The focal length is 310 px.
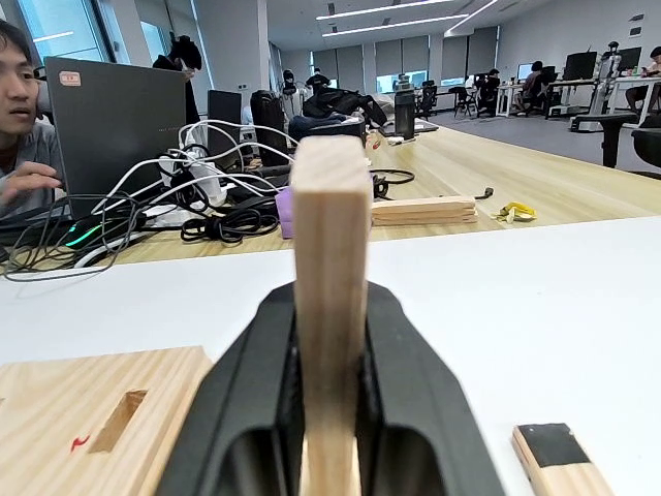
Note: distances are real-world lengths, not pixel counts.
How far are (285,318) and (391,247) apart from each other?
242mm

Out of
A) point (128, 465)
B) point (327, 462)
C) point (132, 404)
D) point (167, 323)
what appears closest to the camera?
point (327, 462)

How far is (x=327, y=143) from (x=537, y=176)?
1.663 ft

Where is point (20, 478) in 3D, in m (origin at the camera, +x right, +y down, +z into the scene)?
(-0.115, 0.079, 0.112)

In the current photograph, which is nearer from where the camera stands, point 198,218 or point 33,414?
point 33,414

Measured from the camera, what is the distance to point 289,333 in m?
0.07

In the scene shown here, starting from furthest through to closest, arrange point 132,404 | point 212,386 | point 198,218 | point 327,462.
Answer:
point 198,218 → point 132,404 → point 327,462 → point 212,386

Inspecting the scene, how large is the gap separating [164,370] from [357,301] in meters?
0.14

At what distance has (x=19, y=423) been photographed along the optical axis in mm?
134

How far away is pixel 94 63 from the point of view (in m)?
0.51

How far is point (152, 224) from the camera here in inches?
17.87

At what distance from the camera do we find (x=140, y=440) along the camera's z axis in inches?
4.86

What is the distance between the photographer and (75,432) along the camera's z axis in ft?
0.42

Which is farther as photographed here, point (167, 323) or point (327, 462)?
point (167, 323)

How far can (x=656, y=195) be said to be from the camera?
13.99 inches

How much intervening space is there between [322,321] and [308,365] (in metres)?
0.01

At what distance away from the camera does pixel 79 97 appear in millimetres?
490

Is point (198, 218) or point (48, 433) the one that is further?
point (198, 218)

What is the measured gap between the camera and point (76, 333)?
0.23 meters

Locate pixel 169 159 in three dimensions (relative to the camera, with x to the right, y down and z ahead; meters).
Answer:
(-0.266, -0.176, 0.522)

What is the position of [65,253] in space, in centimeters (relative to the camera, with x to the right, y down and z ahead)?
(-31.8, -1.5, 37.6)

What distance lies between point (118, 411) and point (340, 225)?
144mm

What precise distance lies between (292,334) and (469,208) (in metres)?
0.35
